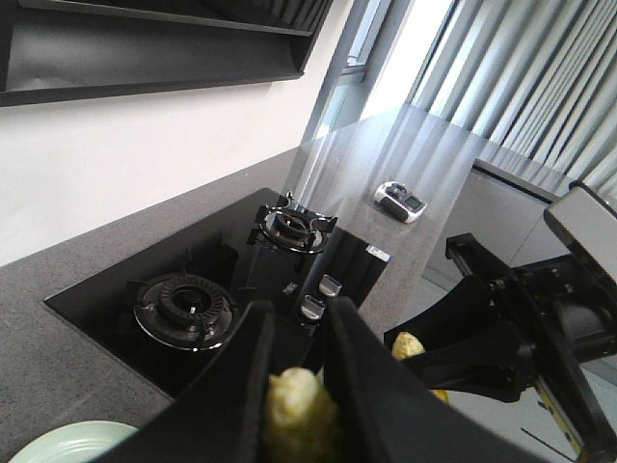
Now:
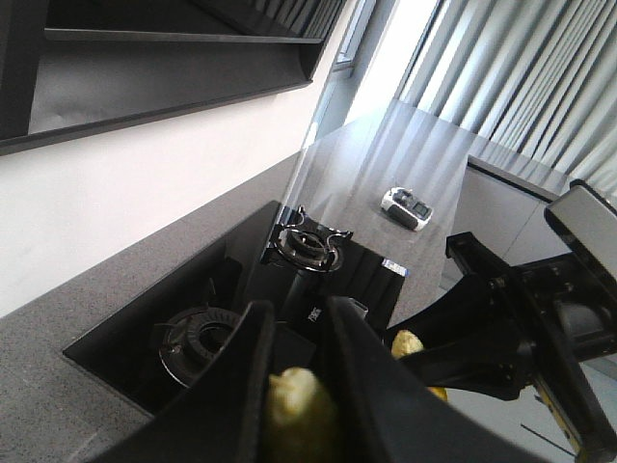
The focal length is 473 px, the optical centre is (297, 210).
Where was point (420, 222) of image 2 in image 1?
[411, 214]
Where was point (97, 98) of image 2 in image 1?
[76, 66]
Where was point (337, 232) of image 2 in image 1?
[321, 217]
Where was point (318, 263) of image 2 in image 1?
[301, 244]
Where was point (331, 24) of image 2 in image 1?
[320, 17]
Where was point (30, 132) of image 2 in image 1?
[7, 90]
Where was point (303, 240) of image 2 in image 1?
[287, 223]
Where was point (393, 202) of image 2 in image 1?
[385, 194]
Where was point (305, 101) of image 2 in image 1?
[302, 95]
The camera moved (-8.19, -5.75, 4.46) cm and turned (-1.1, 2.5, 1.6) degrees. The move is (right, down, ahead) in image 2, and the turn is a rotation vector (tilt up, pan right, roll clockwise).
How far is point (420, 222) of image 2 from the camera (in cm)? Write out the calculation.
Match in image 1: (411, 214)
Lens distortion: small
Without the rotation = (411, 214) rotated by (1.1, -2.5, -1.6) degrees = (389, 202)
Disparity in x = 389 − 420 = -31 px
Pixels from centre = 389 − 297 = 92 px
Depth = (focal length × move right − pixels from centre × move ahead) ÷ disparity = (473 × (-8.19) − 92 × 4.46) ÷ (-31) = (-3873.87 − 410.32) ÷ (-31) = -4284.19 ÷ (-31) = 138.2 cm
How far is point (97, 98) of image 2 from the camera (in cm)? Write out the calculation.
Match in image 1: (76, 66)
Lens distortion: small
Without the rotation = (76, 66) rotated by (1.1, -2.5, -1.6) degrees = (45, 59)
Disparity in x = 45 − 97 = -52 px
Pixels from centre = 45 − 297 = -252 px
Depth = (focal length × move right − pixels from centre × move ahead) ÷ disparity = (473 × (-8.19) − (-252) × 4.46) ÷ (-52) = (-3873.87 − (-1123.92)) ÷ (-52) = -2749.95 ÷ (-52) = 52.9 cm
